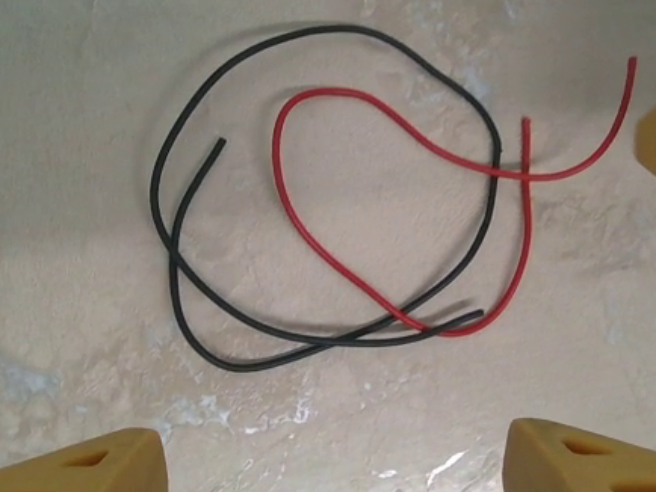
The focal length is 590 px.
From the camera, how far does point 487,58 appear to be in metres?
0.271

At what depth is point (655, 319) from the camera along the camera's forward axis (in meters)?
0.282

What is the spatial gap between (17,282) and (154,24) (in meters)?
0.115

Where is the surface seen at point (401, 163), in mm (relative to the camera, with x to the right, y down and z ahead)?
(32, -36, 257)

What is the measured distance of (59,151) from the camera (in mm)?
225

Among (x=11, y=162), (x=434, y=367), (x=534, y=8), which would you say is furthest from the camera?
(x=534, y=8)

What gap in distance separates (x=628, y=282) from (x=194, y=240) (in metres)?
0.202

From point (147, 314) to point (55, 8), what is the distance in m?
0.126

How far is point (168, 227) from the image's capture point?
0.764 ft

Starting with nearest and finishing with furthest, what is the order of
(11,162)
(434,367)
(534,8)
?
(11,162)
(434,367)
(534,8)

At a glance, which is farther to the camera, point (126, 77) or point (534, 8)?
point (534, 8)

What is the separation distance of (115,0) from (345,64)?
97 millimetres

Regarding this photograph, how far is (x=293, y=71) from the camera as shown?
0.816 ft

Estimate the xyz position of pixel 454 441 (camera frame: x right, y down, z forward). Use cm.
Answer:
(5.4, 8.4, 25.4)

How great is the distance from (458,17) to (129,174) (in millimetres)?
163

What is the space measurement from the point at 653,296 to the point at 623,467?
0.789ft

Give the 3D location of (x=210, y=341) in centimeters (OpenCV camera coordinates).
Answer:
(-4.6, 3.8, 23.3)

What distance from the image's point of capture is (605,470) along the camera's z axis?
7.3 centimetres

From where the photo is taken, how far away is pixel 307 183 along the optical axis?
247 millimetres

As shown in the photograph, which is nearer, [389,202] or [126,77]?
[126,77]

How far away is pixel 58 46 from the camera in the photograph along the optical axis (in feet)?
0.745

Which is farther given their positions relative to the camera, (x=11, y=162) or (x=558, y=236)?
(x=558, y=236)

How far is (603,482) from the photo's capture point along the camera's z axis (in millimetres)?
71
